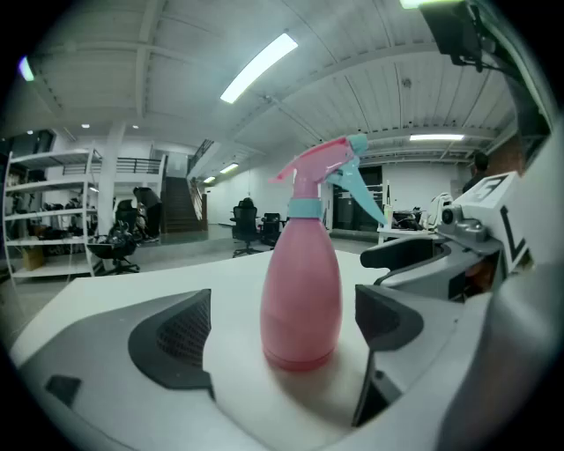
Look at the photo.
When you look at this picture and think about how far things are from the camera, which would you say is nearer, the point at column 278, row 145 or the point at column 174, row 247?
point at column 174, row 247
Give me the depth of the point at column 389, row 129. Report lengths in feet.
7.3
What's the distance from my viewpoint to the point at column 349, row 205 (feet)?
15.3
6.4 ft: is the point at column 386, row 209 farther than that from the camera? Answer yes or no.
No.
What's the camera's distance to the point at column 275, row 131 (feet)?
9.0
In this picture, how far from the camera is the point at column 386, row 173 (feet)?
11.8
